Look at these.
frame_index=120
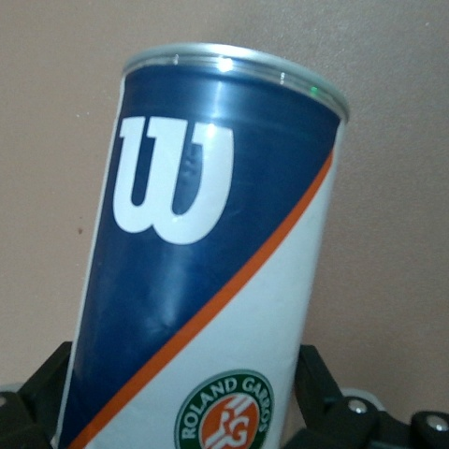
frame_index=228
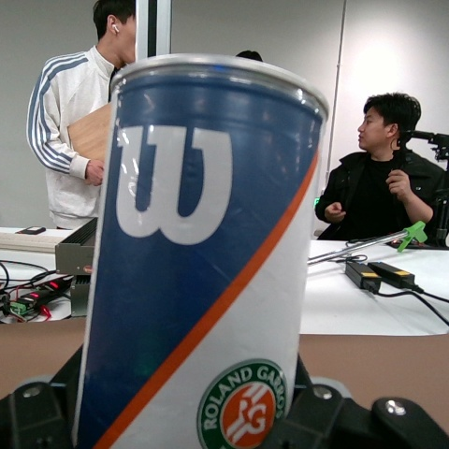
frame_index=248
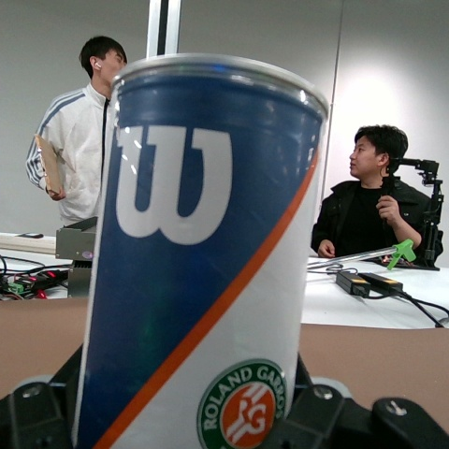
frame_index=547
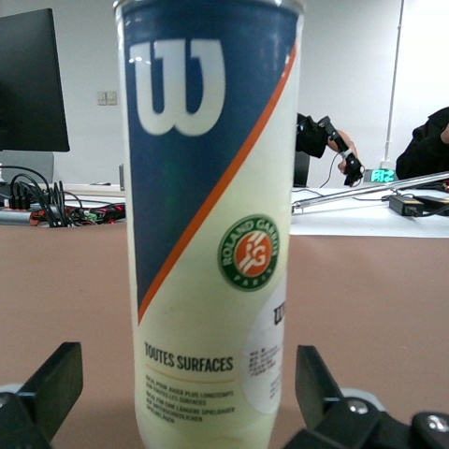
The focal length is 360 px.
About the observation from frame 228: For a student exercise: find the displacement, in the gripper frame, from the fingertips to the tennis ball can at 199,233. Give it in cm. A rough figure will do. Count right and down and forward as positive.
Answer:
+1, -7, -7
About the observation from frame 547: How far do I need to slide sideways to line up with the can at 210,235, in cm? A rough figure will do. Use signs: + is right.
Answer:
+1
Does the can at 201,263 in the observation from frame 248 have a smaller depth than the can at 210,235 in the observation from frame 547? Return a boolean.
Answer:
True
